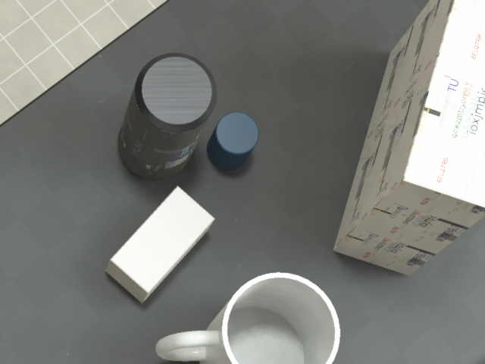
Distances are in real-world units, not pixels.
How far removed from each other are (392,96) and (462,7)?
0.141m

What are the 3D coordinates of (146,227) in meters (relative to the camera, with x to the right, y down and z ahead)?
(-0.065, 0.031, 1.248)

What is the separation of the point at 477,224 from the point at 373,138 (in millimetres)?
106

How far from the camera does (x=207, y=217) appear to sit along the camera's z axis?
4.122ft

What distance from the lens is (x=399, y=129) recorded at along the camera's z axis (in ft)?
3.881

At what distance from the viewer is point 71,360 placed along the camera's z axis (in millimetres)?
1260

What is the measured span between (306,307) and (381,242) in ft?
0.232

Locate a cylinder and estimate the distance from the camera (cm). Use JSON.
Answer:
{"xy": [233, 141], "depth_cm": 126.4}

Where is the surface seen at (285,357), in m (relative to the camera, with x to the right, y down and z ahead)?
(0.030, 0.122, 1.279)

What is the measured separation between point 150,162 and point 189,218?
47 millimetres

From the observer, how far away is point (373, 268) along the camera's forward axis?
4.291 ft

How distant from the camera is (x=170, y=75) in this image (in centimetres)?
117.8

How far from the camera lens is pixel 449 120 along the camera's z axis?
1118 millimetres

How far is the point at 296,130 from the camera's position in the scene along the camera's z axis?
1.324 m

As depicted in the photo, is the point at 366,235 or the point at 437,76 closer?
the point at 437,76

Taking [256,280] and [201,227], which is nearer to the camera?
[256,280]

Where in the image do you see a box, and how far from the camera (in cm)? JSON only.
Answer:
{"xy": [159, 244], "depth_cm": 124.7}

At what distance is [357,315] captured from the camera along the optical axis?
1298 millimetres
